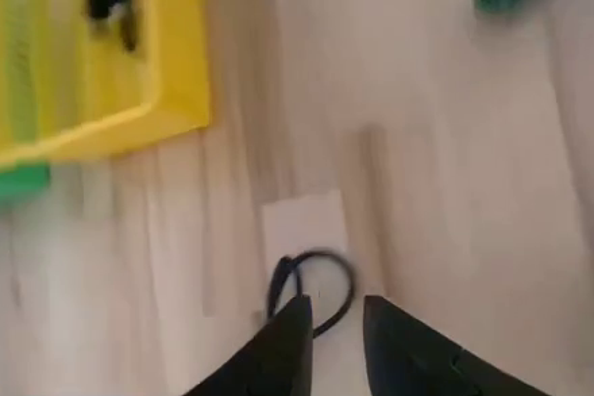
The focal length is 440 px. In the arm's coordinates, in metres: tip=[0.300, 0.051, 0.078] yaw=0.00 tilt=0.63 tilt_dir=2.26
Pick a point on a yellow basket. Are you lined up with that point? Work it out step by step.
Yellow basket: pixel (85, 97)
Going straight down, the gripper lands at: (410, 309)
Gap right in the image ≈ -0.187 m
Gap up in the image ≈ 0.126 m
Image right, in the arm's axes = (cos(yaw), sin(yaw)) = (cos(0.00), sin(0.00)) = (1.000, 0.000)
Image up, in the arm's axes = (-sin(yaw), cos(yaw)) = (0.000, 1.000)
Move = gap right × image right + gap up × image up = -0.187 × (1.000, 0.000) + 0.126 × (0.000, 1.000) = (-0.187, 0.126) m
Goal = tip + move = (0.300, 0.051) + (-0.187, 0.126) = (0.113, 0.177) m
Distance to move = √((-0.187)² + 0.126²) = 0.225 m
Lined up (within 0.02 m)? 0.225 ≥ 0.02, so no
